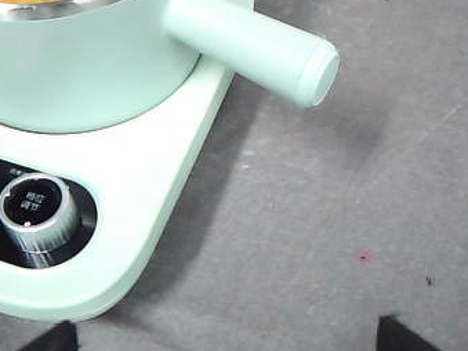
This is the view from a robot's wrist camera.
Would the pot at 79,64 remain out ahead of the end effector after it moves 9cm forward? -> yes
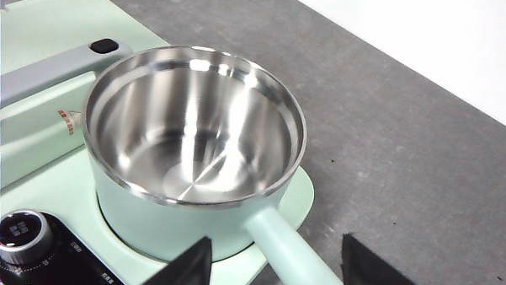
Would the dial at 27,238 remain out ahead of the end effector after it moves 30cm forward? -> no
